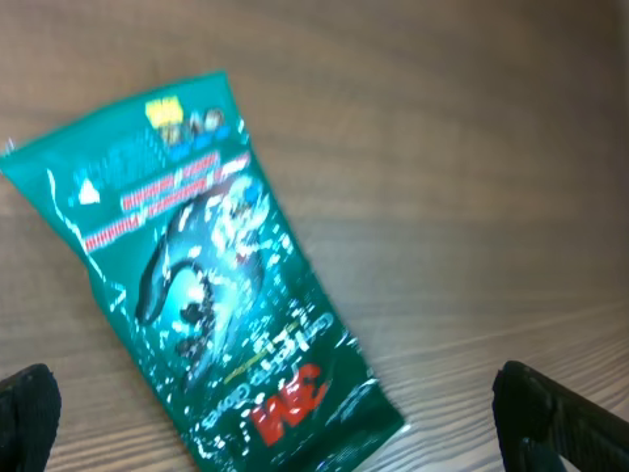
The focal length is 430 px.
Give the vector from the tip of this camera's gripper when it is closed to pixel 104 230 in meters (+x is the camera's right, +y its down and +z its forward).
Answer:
(-0.106, -0.037, 0.128)

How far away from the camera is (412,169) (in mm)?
404

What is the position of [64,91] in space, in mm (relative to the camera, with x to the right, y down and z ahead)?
(-145, -84, 234)

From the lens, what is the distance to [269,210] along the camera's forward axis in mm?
293

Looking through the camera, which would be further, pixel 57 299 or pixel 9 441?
pixel 57 299

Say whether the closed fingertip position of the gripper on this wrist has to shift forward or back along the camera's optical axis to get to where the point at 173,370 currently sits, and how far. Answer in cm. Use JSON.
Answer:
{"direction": "forward", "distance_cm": 15.0}

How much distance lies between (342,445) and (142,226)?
0.212 m

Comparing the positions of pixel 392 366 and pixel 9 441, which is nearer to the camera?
pixel 9 441

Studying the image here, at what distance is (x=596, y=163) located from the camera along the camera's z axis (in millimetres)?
638

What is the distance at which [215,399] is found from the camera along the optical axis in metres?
0.259

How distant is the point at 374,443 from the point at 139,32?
1.097 ft

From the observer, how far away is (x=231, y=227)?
0.271m

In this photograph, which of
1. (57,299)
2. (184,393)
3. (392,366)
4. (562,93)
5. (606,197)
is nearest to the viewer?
(57,299)

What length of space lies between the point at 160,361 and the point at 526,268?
1.385 feet

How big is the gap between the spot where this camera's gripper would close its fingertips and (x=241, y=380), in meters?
0.188

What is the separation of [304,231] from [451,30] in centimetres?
29.5

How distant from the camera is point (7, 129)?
8.48 inches

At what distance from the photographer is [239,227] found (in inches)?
10.87

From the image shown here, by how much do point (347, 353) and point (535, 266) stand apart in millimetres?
303

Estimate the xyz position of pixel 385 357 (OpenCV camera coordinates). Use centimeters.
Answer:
(5.9, 10.2, 36.3)

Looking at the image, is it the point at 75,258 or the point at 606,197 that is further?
the point at 606,197

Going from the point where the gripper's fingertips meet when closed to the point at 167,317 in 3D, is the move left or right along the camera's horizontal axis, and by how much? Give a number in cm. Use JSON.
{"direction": "left", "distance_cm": 7.8}

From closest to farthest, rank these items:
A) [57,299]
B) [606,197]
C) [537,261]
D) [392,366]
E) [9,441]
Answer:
[9,441] → [57,299] → [392,366] → [537,261] → [606,197]

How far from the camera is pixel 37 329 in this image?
216 mm

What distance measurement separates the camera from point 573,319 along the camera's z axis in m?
0.557

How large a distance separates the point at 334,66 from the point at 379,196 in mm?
116

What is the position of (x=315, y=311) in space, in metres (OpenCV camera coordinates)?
(0.000, 0.055, 0.311)
